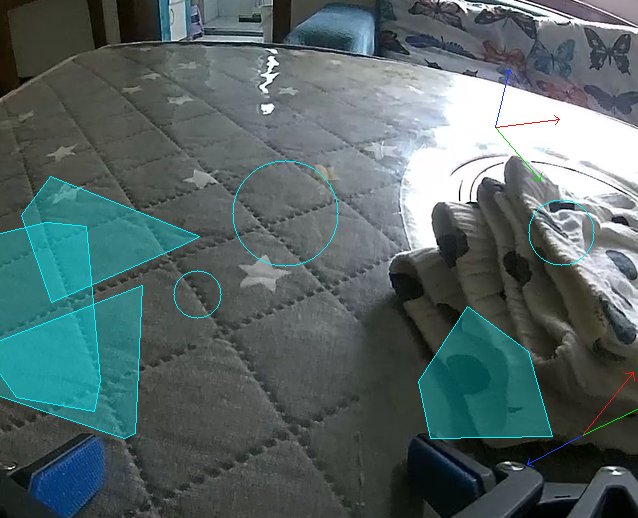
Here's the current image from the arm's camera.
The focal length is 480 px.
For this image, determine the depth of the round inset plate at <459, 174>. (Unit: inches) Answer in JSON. {"answer_in": 13.1}
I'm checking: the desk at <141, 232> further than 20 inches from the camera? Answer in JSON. {"answer": false}
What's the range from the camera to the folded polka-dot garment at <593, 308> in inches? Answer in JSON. {"answer_in": 5.6}
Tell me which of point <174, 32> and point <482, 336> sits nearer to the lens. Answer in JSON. {"answer": "point <482, 336>"}
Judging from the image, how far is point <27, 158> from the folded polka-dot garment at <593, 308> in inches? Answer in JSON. {"answer_in": 14.8}
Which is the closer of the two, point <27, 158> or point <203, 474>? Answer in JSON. {"answer": "point <203, 474>"}
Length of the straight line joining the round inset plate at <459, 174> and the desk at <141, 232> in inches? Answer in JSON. {"answer_in": 8.7}
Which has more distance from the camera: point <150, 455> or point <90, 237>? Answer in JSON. {"answer": "point <90, 237>"}
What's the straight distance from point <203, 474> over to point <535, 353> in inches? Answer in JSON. {"answer_in": 4.8}
